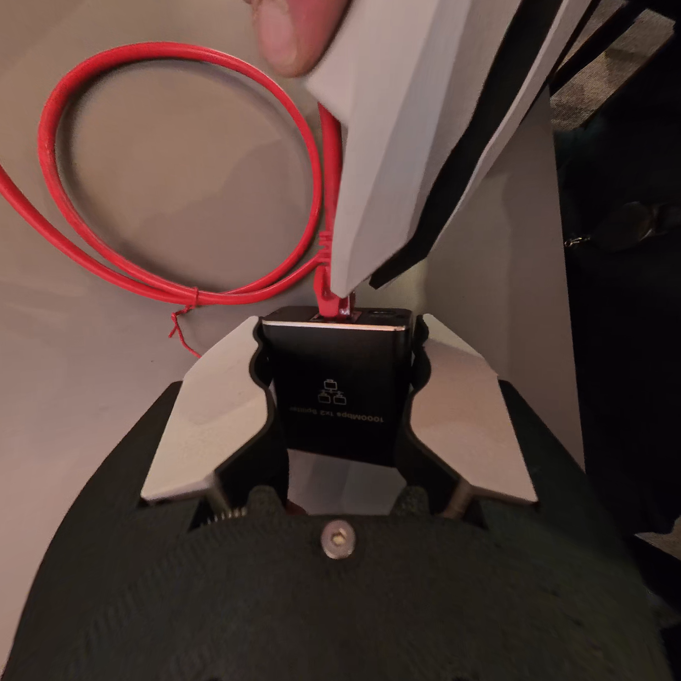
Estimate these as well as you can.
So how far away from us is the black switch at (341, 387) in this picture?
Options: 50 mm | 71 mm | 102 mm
102 mm
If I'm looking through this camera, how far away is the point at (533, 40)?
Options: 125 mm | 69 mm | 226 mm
69 mm
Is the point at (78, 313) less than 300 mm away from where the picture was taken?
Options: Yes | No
Yes
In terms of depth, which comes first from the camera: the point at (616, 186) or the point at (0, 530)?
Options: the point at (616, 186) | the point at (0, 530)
the point at (0, 530)
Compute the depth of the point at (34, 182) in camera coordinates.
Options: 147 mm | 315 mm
147 mm
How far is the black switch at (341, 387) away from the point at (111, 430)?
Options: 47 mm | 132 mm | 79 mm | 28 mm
132 mm
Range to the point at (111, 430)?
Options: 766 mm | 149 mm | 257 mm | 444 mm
149 mm
